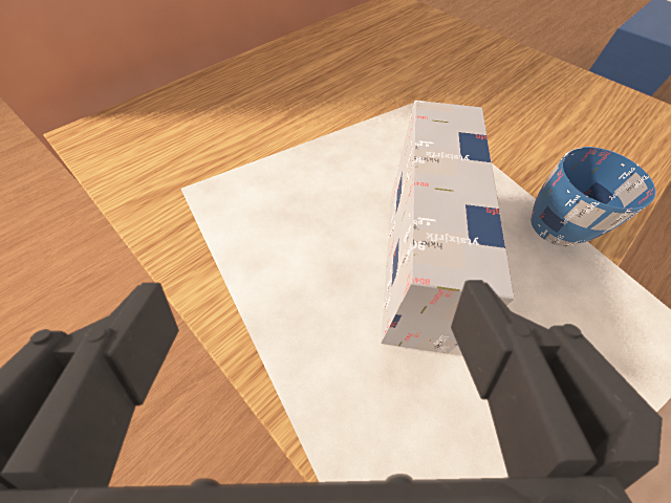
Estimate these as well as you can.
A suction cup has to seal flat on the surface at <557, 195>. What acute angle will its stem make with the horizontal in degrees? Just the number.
2
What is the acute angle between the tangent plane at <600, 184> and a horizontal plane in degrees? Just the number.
84
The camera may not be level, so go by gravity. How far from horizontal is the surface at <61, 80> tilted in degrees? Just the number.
90
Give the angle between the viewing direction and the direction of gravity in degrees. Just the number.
32
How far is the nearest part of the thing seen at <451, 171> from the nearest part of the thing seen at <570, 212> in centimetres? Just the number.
9
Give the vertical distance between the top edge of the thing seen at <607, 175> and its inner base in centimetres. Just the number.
7
